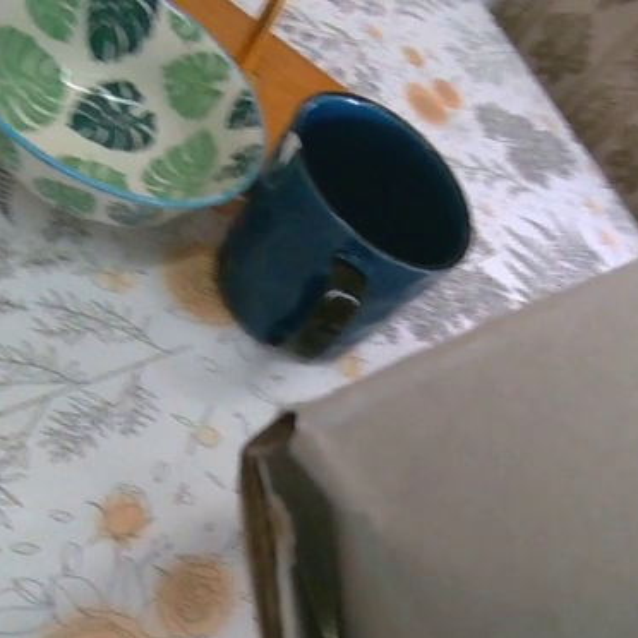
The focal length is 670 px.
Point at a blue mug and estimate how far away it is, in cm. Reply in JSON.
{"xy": [347, 232], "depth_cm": 24.0}
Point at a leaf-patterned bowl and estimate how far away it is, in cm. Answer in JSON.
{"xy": [100, 93], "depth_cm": 29.7}
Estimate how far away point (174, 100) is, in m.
0.30
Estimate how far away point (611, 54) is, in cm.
65.2
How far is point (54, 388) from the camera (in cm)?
24.3
